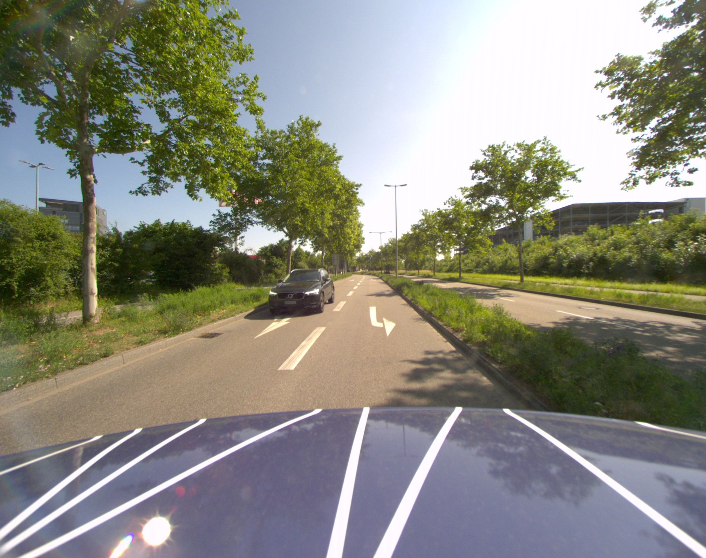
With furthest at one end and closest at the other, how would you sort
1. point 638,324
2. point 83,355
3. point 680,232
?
point 680,232 > point 638,324 > point 83,355

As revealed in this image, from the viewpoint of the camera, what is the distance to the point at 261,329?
8332 millimetres

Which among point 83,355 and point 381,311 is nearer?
point 83,355

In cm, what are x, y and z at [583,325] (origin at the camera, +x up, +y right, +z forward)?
(-138, 688, 781)

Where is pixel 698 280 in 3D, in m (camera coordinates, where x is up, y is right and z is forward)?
(-0.09, 23.15, 17.00)

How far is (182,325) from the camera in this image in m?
6.78

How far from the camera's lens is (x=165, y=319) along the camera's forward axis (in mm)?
8198

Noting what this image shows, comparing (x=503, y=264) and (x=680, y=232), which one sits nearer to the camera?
(x=680, y=232)

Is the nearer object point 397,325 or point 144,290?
point 397,325

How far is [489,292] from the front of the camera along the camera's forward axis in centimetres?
1809

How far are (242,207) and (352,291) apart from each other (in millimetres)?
9369

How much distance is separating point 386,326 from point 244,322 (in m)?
4.89

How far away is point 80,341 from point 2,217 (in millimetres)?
8233

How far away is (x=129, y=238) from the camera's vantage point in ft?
50.1

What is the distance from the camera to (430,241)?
159 ft

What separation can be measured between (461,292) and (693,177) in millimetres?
11799

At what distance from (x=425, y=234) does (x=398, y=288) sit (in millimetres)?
33308

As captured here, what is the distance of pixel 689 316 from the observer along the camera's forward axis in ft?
26.1

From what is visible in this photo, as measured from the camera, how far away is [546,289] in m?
18.2

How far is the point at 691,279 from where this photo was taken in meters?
17.4

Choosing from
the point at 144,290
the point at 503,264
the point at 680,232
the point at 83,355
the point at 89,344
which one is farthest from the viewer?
the point at 503,264

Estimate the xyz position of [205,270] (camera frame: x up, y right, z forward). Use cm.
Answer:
(63, -1047, 2015)

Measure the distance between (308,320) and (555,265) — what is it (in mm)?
35689
